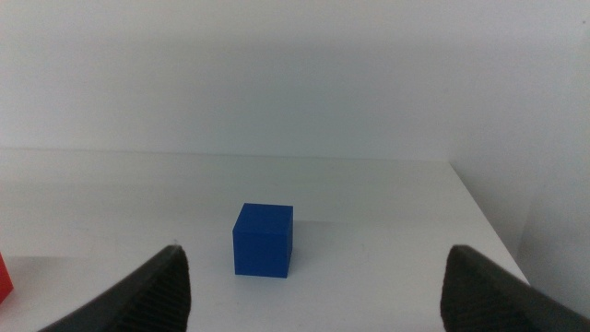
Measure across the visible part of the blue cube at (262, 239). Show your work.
Actual size ≈ 6.8 cm
Edges: (260, 275), (264, 205)
Apparent size = √((264 - 260)² + (275 - 205)²) = 70 px
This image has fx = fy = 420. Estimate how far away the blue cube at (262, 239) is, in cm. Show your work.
Depth = focal length · actual size / apparent size = 420 · 6.8 / 70 = 40.8 cm
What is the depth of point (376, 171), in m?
0.62
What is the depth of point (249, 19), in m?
0.58
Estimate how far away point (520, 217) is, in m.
0.69
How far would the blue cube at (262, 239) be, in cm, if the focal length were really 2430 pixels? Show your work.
Depth = focal length · actual size / apparent size = 2430 · 6.8 / 70 = 236.1 cm
